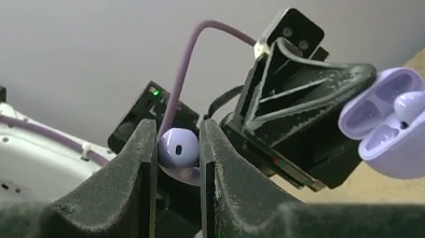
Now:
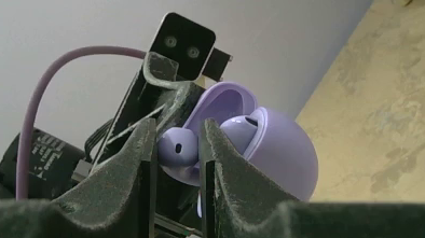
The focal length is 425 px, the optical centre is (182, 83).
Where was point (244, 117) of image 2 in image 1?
moved
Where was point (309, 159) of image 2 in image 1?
moved
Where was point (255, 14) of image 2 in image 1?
out of view
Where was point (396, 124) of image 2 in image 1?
out of view
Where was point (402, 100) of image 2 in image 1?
out of view
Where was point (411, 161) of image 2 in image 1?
out of view
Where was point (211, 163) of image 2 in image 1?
on the gripper
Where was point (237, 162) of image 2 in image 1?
on the gripper
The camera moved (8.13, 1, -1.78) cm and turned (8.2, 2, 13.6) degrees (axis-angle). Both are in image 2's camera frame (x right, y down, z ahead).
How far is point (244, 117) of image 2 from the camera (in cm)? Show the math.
Same point in image 1: it moved, so can't triangulate
Depth by eye ≈ 14.3 cm
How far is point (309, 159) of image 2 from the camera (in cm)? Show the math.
Same point in image 1: it moved, so can't triangulate
Depth by eye ≈ 14.2 cm
